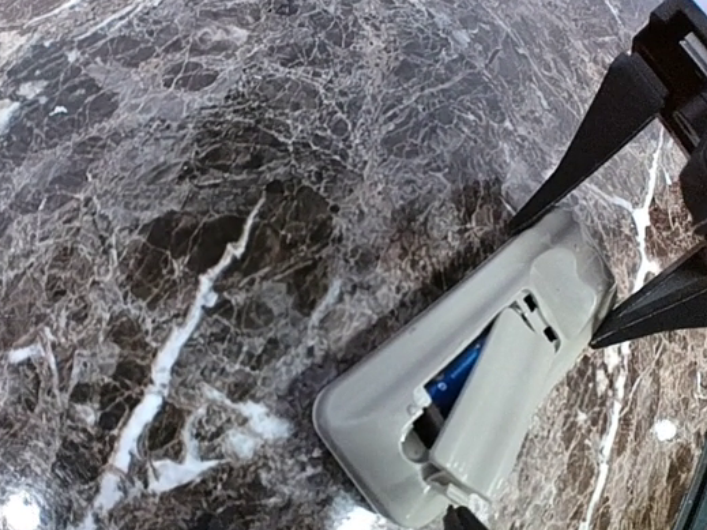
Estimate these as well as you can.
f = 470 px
Say whether the surface at (319, 250) is located less than 74 mm from the camera that shot this. Reply YES or NO. NO
How far away does the surface at (428, 68) sit from the point where this was shot? (in mm) Leave out the unit. 192
The surface at (605, 237) vs the surface at (512, 285): how much deeper into the scene is the first? (in mm) Leave out the unit. 57
Is the surface at (346, 244) nearer to the camera than the surface at (142, 270), or the other way round? surface at (142, 270)
